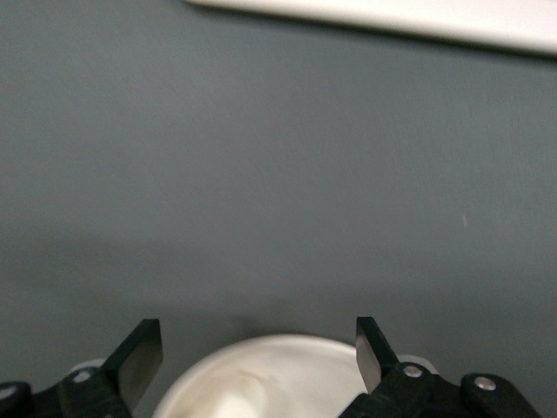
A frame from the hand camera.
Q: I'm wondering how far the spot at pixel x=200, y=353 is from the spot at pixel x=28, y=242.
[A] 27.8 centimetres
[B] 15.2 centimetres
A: [B]
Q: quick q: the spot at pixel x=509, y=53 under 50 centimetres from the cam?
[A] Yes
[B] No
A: [A]
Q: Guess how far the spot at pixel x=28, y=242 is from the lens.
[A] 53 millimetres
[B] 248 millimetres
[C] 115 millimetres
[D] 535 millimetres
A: [B]
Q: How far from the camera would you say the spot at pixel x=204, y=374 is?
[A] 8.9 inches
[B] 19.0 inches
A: [A]
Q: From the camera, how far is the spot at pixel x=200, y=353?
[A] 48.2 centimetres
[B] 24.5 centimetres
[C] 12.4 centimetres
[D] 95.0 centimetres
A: [B]
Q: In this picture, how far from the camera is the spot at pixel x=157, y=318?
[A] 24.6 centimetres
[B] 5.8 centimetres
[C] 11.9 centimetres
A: [A]
